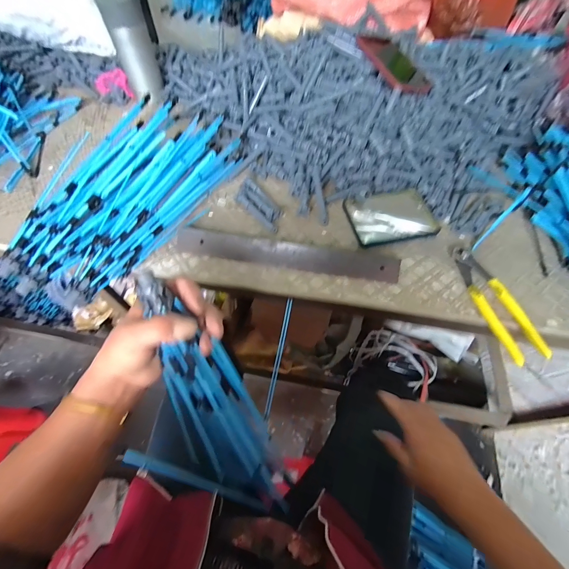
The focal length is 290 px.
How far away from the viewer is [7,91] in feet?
1.891

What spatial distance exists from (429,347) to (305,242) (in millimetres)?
939

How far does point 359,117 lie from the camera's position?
0.492 m

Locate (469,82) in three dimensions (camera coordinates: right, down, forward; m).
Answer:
(0.358, -0.390, 0.557)

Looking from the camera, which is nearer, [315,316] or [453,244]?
[453,244]

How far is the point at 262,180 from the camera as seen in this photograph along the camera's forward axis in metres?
0.511

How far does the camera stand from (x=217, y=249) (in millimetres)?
415

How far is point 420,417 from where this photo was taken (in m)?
0.356

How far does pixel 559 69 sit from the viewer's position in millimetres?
583

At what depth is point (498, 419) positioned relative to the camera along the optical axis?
0.975 meters

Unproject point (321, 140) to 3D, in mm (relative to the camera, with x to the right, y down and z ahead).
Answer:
(62, -237, 476)

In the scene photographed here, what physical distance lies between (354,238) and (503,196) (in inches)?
10.63

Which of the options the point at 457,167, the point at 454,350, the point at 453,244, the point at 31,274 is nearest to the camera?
the point at 31,274

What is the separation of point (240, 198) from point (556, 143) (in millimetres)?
507

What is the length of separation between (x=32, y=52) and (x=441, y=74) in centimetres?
95.3

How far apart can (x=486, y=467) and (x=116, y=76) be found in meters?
1.544

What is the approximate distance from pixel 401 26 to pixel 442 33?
0.120 metres

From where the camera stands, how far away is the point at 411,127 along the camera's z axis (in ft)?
1.553

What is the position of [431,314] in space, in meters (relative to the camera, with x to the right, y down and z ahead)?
(0.195, 0.040, 0.381)

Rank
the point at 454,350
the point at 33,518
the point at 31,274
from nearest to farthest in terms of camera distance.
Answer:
1. the point at 33,518
2. the point at 31,274
3. the point at 454,350

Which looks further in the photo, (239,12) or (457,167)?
(239,12)

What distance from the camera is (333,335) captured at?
3.499ft
